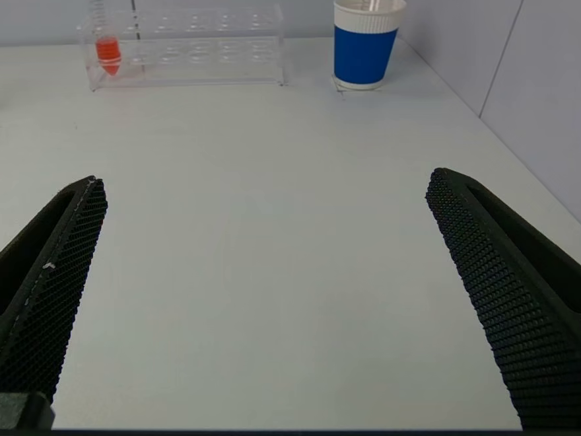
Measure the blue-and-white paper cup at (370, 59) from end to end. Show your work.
True span: about 8.6 cm
Edges: (370, 11), (370, 88)
Apparent span = 88 - 11 = 77 px
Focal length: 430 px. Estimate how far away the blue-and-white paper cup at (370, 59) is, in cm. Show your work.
Distance = focal length * true span / apparent span = 430 * 8.6 / 77 = 48.0 cm
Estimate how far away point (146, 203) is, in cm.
34.7
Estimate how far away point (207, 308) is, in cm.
26.3
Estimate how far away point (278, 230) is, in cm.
31.7
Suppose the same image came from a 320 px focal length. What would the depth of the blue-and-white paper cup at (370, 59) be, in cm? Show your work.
Distance = focal length * true span / apparent span = 320 * 8.6 / 77 = 35.7 cm
